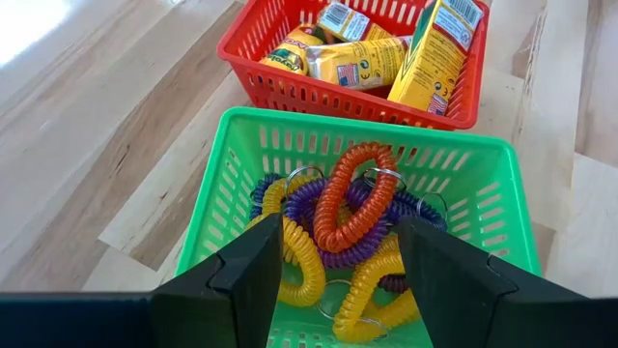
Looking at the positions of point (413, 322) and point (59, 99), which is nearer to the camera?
point (413, 322)

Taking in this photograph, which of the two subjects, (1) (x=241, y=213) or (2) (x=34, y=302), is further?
(1) (x=241, y=213)

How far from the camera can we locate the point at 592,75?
267mm

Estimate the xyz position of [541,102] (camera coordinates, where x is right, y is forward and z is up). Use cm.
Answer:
(18.7, 25.1, 5.9)

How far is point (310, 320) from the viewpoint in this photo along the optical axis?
169 millimetres

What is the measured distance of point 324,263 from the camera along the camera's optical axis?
6.08 inches

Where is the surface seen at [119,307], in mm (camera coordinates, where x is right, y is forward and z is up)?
(-22, 35, -15)

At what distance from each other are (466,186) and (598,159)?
0.13 metres

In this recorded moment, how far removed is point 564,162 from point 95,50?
0.38 m

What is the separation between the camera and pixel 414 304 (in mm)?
156

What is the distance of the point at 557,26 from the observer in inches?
11.58

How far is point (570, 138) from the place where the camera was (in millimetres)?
235

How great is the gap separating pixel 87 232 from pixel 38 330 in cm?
18.4

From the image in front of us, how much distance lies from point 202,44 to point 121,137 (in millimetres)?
103

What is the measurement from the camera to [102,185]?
0.20m

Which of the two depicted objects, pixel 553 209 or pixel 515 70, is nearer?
pixel 553 209

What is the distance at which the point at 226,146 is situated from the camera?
161 mm

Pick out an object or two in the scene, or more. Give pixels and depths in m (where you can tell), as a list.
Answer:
- green basket [227, 171]: 0.162 m
- coil rings [352, 217]
